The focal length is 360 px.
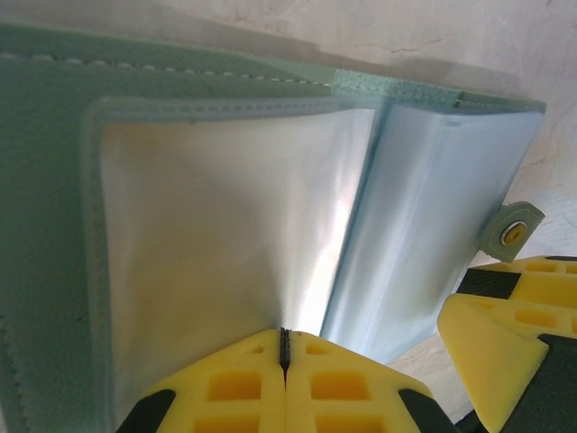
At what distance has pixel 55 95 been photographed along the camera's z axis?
0.157ft

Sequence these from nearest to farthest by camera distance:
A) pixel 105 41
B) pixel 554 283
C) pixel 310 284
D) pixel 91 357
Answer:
1. pixel 105 41
2. pixel 91 357
3. pixel 310 284
4. pixel 554 283

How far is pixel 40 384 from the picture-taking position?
2.65 inches

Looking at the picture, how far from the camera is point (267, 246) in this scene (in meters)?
0.085

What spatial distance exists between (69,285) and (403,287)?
9.5cm

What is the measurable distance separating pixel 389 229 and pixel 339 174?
0.023 meters

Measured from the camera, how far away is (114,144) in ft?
0.180

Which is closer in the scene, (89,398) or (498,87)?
(89,398)

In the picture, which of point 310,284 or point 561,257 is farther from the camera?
point 561,257

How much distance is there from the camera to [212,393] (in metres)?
0.068

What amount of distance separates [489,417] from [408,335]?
42mm

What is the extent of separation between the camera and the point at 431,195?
98mm

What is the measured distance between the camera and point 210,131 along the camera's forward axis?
0.206 feet

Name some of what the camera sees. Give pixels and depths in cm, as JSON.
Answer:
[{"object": "pale translucent pocket leaf", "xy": [224, 225], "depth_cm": 7.4}]

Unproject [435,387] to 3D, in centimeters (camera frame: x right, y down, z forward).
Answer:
(10.6, 11.8, 24.4)

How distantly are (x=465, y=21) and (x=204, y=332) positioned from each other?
99mm

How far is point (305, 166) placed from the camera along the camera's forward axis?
79 mm

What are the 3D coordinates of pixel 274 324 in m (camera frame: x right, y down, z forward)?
(-0.002, 0.030, 0.100)
